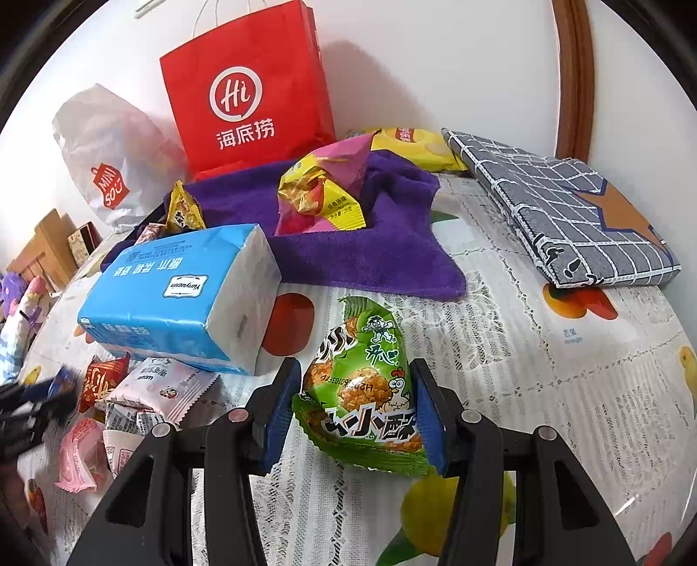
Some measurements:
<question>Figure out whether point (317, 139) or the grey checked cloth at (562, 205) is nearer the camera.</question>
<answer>grey checked cloth at (562, 205)</answer>
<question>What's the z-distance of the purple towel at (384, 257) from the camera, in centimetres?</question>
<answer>17.3</answer>
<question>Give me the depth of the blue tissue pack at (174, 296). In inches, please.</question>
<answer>4.6</answer>
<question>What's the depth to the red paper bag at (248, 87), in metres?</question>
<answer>0.251</answer>
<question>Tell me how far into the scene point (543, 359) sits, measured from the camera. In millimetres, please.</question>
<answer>128</answer>
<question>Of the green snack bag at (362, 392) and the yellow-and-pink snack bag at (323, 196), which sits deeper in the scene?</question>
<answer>yellow-and-pink snack bag</answer>
